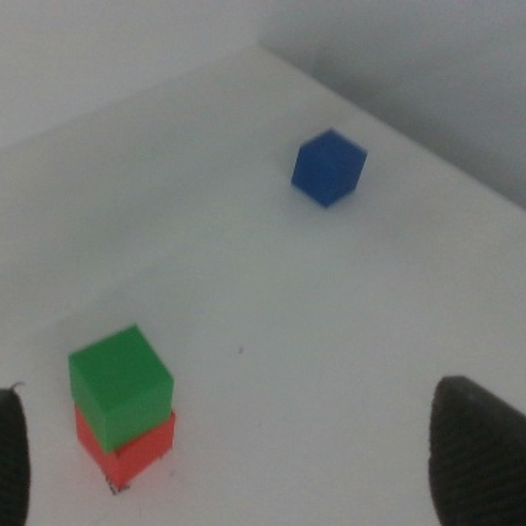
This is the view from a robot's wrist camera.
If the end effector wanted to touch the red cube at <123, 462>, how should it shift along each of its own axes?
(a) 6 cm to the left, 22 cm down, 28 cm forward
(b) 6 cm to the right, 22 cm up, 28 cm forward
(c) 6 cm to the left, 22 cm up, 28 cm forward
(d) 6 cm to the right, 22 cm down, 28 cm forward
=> a
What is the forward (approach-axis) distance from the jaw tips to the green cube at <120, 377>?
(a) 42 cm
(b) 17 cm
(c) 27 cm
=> c
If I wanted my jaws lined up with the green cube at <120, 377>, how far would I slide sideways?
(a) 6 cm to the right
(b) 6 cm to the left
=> b
